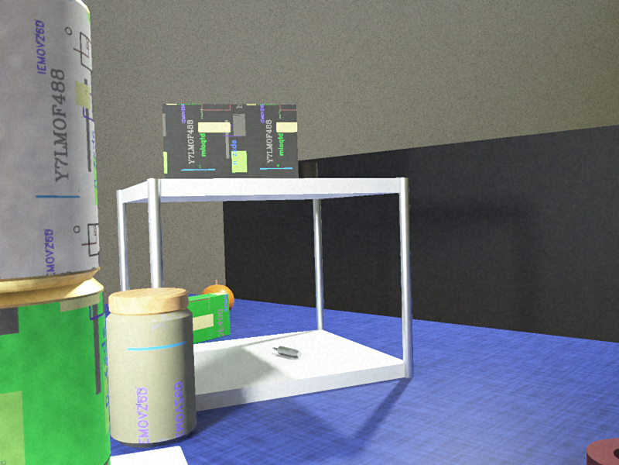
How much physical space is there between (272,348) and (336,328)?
0.821ft

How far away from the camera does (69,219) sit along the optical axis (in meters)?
0.219

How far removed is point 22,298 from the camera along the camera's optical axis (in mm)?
209

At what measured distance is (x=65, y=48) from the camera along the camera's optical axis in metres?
0.219

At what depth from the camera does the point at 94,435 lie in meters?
0.231

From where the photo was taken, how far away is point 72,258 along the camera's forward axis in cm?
22.0

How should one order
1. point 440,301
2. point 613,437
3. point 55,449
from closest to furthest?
point 55,449 → point 613,437 → point 440,301

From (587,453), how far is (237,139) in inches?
19.17

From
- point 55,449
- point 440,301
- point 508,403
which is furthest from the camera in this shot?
point 440,301

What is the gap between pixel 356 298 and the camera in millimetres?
1314

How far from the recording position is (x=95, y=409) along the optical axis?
23.2cm

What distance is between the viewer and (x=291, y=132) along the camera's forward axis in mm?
732

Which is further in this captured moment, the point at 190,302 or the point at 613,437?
the point at 190,302

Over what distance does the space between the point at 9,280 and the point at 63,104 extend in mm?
65

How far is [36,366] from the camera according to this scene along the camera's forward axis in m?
0.210

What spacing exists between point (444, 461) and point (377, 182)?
312 mm

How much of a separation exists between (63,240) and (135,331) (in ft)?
0.949

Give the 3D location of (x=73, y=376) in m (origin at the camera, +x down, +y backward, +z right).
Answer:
(0.052, -0.221, -0.086)

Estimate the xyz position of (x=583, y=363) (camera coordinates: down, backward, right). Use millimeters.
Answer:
(156, -726, 328)

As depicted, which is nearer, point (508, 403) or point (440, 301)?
point (508, 403)

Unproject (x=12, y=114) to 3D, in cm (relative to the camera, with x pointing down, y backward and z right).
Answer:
(-3.9, -20.3, -9.9)

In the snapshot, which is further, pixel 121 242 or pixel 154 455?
pixel 121 242

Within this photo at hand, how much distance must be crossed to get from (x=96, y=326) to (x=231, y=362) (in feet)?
1.624
